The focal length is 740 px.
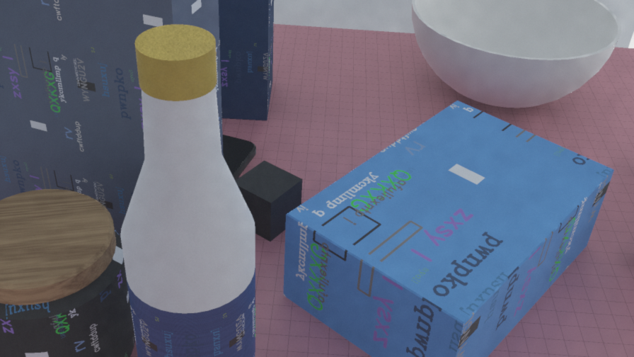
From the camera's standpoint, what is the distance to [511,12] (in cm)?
77.8

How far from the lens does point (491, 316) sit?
423 mm

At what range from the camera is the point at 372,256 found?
0.424 meters

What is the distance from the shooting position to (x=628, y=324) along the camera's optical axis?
0.488m

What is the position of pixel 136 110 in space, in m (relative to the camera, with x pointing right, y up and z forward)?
(-0.102, 0.038, 0.419)

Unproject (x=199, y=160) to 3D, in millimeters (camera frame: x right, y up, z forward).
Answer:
(-47, 7, 295)

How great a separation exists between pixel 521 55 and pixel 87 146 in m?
0.490

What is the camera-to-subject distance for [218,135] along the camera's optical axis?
30.2 cm

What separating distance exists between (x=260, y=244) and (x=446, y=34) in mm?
351

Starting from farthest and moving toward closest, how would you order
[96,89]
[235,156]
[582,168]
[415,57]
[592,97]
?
1. [415,57]
2. [592,97]
3. [235,156]
4. [582,168]
5. [96,89]

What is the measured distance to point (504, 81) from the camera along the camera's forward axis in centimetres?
63.6

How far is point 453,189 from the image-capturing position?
18.83 inches

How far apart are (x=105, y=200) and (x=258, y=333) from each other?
0.424 ft

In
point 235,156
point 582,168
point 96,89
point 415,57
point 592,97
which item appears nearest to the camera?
point 96,89

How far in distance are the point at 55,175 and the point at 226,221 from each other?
0.207 metres

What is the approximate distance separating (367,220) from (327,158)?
181 mm

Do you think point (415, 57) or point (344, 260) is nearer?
point (344, 260)

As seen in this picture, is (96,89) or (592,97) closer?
(96,89)

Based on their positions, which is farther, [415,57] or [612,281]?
[415,57]

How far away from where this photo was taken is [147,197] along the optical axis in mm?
305

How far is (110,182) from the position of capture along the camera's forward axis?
0.460 meters

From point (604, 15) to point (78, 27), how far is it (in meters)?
0.514

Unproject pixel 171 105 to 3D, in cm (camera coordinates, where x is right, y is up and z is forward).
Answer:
(-5.5, 2.8, 27.9)
